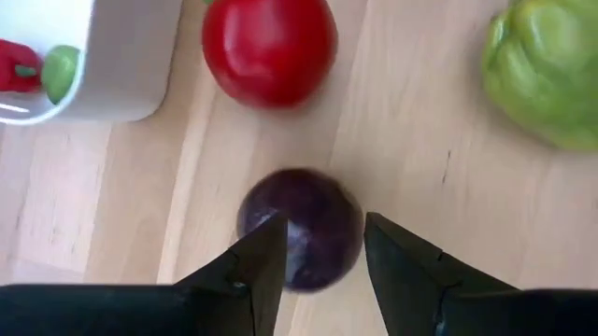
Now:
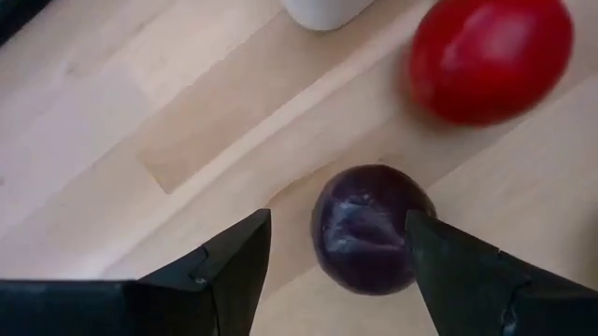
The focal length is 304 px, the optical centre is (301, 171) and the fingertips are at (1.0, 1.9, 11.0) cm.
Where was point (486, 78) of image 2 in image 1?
[279, 60]
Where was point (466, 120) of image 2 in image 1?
[300, 96]
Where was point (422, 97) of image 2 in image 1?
[256, 103]
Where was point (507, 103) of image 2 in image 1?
[313, 62]
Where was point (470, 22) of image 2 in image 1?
[230, 31]
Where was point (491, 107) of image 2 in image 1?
[305, 75]
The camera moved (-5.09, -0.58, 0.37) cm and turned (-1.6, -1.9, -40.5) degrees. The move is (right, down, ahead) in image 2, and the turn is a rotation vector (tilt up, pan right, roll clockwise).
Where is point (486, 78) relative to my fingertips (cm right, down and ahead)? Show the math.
Same point in image 1: (279, 60)
Lens distortion: small
Corrected for the turn = (279, 60) rotated by (1.6, 1.9, 40.5) degrees = (369, 67)
Shift in x = 369 - 486 = -117 px
Pixels from centre = 369 - 301 = 68 px
Depth = (focal length × move right - pixels from centre × move ahead) / shift = (304 × (-5.09) - 68 × 0.37) / (-117) = (-1547.36 - 25.16) / (-117) = -1572.52 / (-117) = 13.4 cm
Right of the camera = (x - centre x) × depth / focal length = (486 - 301) × 13.4 / 304 = 8.2 cm
Down from the camera = (y - centre y) × depth / focal length = (78 - 171) × 13.4 / 304 = -4.1 cm
Offset = (right, down, depth) - fingertips = (8.2, -4.1, 13.4) - (1.0, 1.9, 11.0) = (7.2, -6.0, 2.4) cm
Between the fingers? no
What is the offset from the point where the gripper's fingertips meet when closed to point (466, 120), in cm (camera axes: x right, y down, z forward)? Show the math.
Same point in image 1: (300, 96)
Lens distortion: small
Corrected for the turn = (300, 96) rotated by (1.6, 1.9, 40.5) degrees = (362, 108)
Shift in x = 362 - 466 = -104 px
Pixels from centre = 362 - 301 = 61 px
Depth = (focal length × move right - pixels from centre × move ahead) / shift = (304 × (-5.09) - 61 × 0.37) / (-104) = (-1547.36 - 22.57) / (-104) = -1569.93 / (-104) = 15.1 cm
Right of the camera = (x - centre x) × depth / focal length = (466 - 301) × 15.1 / 304 = 8.2 cm
Down from the camera = (y - centre y) × depth / focal length = (120 - 171) × 15.1 / 304 = -2.5 cm
Offset = (right, down, depth) - fingertips = (8.2, -2.5, 15.1) - (1.0, 1.9, 11.0) = (7.2, -4.4, 4.1) cm
Between the fingers? no
